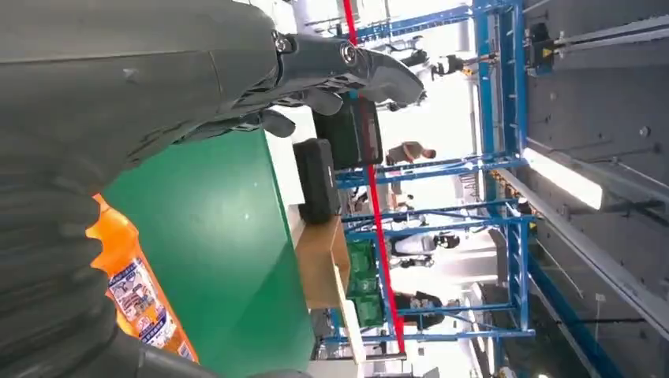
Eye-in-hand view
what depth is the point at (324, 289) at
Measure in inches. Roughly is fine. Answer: 38 in
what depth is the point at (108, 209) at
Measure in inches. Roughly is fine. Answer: 13 in
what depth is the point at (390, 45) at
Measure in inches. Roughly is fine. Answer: 92 in
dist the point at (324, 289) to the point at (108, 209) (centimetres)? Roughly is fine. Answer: 71 cm
